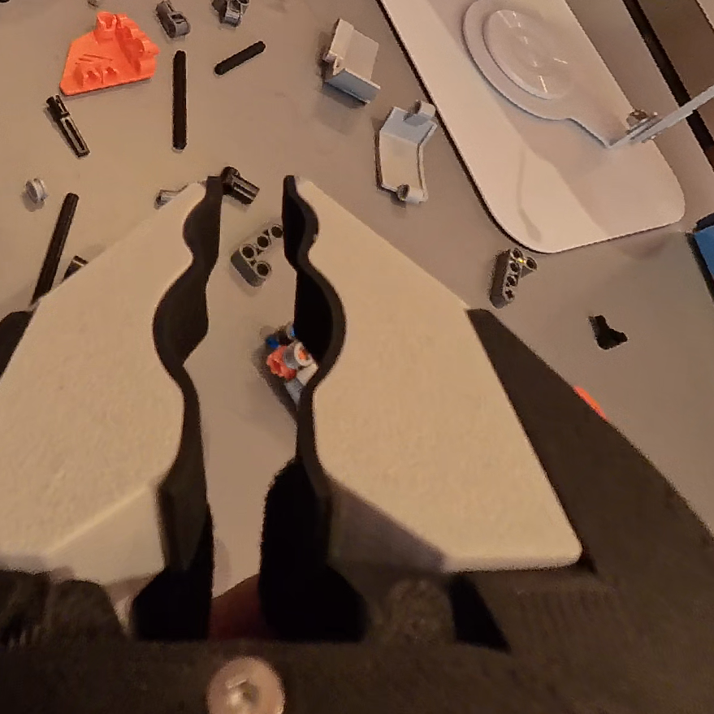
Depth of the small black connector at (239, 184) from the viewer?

23.4 cm

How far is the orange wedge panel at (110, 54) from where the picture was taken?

22.5 cm

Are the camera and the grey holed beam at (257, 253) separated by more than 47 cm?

no

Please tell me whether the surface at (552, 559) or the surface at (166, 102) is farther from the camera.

the surface at (166, 102)

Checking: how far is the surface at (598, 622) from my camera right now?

6.8 cm

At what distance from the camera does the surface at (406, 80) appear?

31.9 cm

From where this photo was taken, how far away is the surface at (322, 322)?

10.4 cm

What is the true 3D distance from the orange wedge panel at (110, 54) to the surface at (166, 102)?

2.8 cm

